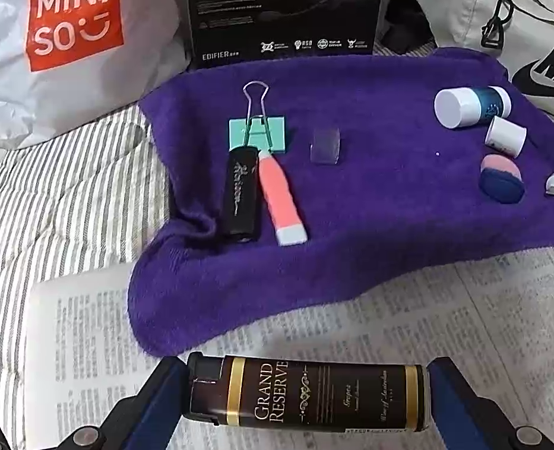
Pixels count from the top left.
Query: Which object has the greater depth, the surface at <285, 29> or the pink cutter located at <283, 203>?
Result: surface at <285, 29>
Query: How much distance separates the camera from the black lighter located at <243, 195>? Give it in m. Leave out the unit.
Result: 0.229
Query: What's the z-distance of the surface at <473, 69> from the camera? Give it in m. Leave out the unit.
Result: 0.325
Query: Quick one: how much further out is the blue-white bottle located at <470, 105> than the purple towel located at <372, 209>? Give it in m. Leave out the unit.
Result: 0.040
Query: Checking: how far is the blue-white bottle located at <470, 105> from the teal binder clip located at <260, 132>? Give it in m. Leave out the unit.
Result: 0.181
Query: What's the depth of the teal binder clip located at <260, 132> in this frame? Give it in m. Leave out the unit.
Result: 0.267
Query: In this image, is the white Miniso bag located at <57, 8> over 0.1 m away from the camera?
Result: yes
